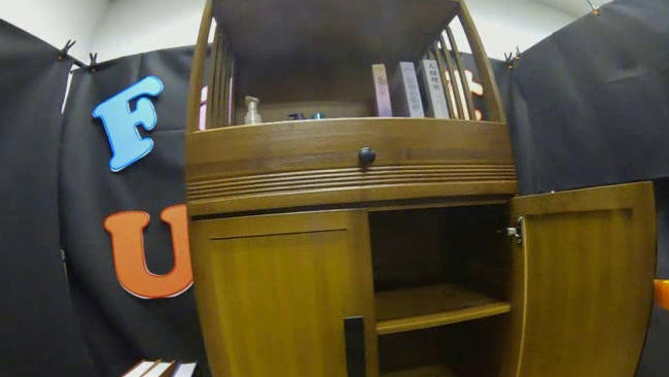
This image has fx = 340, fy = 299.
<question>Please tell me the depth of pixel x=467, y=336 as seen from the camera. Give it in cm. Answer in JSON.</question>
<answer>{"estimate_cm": 63.3}</answer>
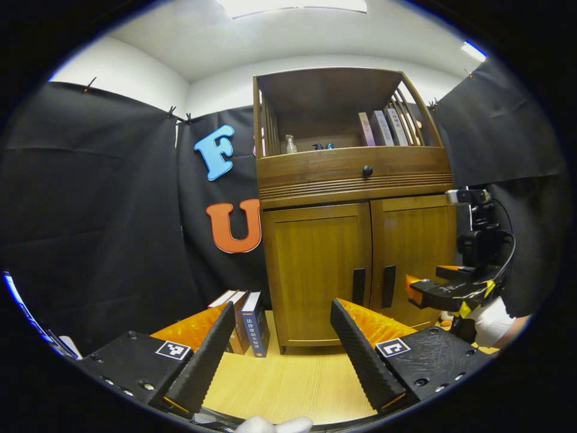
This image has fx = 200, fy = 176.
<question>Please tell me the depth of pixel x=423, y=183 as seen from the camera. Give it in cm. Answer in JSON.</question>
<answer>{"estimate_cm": 40.0}</answer>
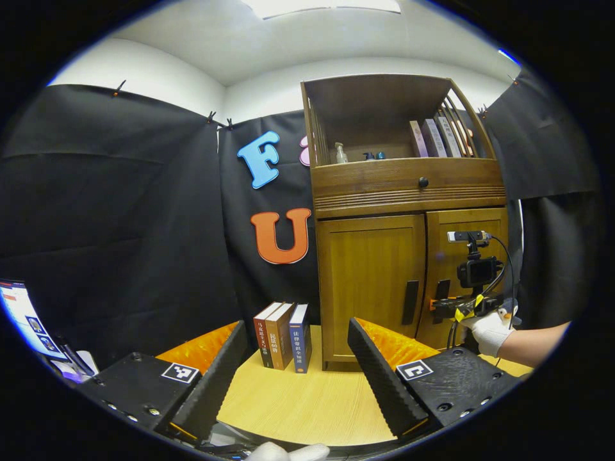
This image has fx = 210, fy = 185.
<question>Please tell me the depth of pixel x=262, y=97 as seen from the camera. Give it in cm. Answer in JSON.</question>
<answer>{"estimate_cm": 118.3}</answer>
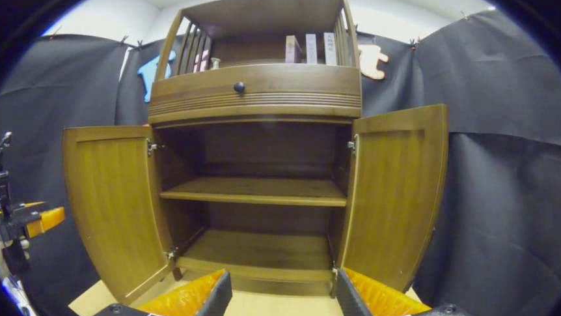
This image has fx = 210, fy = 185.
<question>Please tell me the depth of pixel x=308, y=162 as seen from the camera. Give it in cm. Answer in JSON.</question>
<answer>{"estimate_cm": 83.5}</answer>
